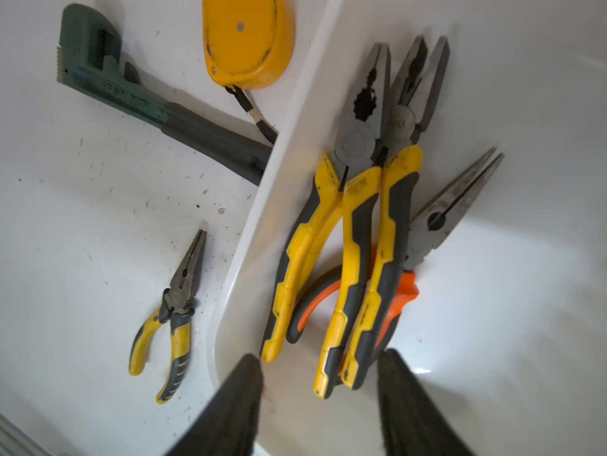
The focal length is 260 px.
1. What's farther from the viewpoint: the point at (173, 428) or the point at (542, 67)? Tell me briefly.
The point at (173, 428), I'd say.
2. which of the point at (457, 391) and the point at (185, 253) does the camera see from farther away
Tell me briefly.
The more distant is the point at (185, 253).
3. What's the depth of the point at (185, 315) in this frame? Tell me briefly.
9 inches.
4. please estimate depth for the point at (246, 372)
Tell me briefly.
It's roughly 3 inches from the lens.
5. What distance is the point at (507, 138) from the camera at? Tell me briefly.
The point at (507, 138) sits about 5 inches away.
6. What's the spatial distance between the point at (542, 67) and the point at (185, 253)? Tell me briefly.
About 10 inches.
